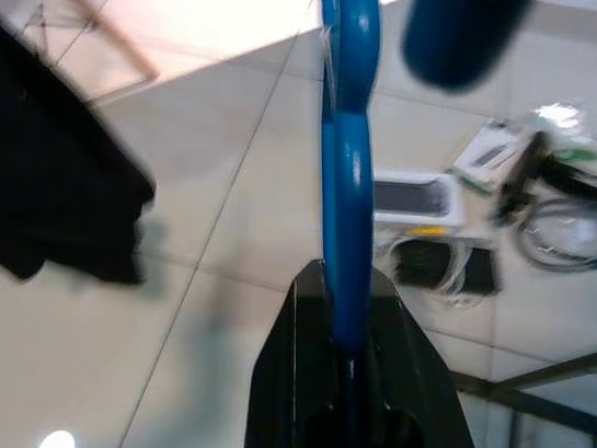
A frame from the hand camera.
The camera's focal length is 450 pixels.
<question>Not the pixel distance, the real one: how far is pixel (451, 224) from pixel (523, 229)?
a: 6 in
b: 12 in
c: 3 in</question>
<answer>a</answer>
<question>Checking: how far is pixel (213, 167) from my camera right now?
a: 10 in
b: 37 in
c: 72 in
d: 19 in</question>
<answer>b</answer>
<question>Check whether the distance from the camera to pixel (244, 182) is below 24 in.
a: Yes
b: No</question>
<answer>b</answer>
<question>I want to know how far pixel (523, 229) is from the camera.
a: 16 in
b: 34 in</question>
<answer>b</answer>
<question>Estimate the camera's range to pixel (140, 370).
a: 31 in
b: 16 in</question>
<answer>a</answer>
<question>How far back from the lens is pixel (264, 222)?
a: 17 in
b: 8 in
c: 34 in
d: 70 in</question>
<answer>c</answer>
